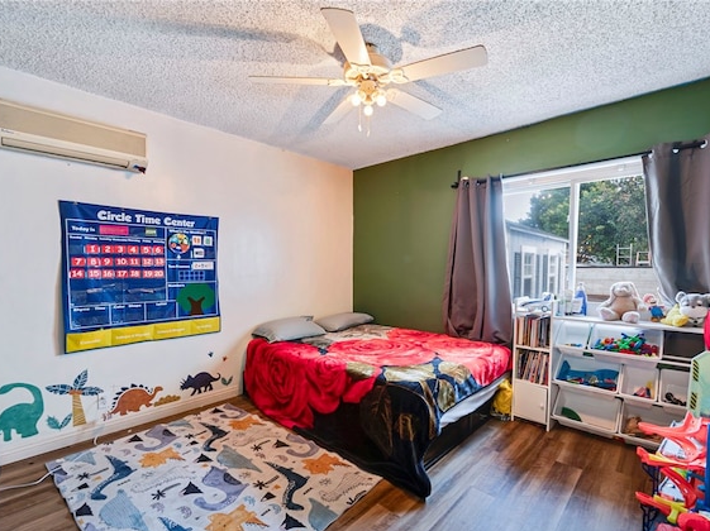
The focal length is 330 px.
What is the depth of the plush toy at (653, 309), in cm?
227.5
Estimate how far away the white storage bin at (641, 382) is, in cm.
233.2
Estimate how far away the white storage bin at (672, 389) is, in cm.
218.9
